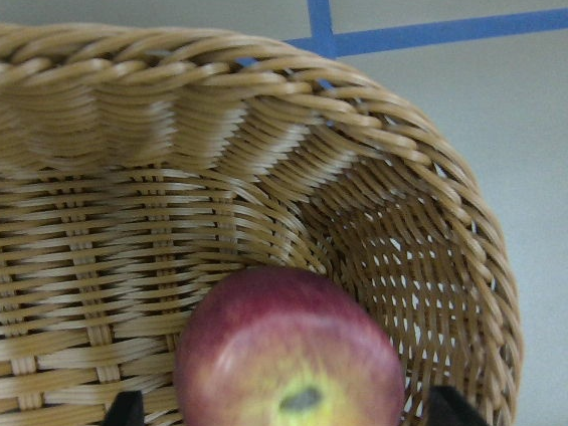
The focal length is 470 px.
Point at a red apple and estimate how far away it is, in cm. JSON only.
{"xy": [290, 380], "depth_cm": 15.8}
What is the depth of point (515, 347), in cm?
17.8
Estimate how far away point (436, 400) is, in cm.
13.8
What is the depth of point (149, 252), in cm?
19.7
